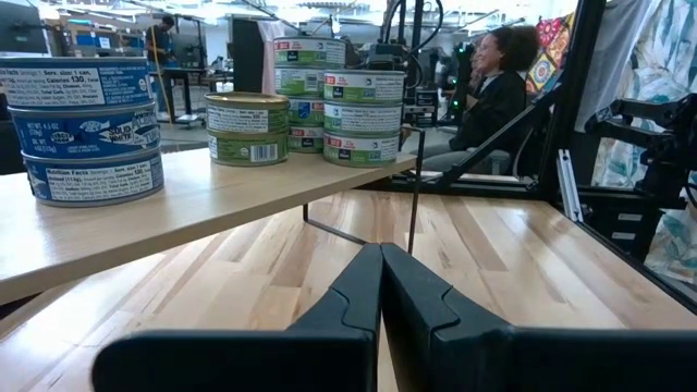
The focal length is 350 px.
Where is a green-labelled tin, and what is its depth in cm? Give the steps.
Position in the image: (237, 148)
Opposite edges: (209, 148), (288, 148)
Apparent size = 288 - 209 = 79 px
Physical size ~ 7.8 cm
Depth = focal length * physical size / apparent size = 350 * 7.8 / 79 = 34.6 cm
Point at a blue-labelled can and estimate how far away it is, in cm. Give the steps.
Position in the image: (81, 134)
Opposite edges: (83, 110), (85, 158)
Apparent size = sqrt((85 - 83)**2 + (158 - 110)**2) = 48 px
Physical size ~ 3.0 cm
Depth = focal length * physical size / apparent size = 350 * 3.0 / 48 = 21.9 cm
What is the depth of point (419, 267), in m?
0.086
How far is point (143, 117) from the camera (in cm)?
24.8
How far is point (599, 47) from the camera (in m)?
3.333
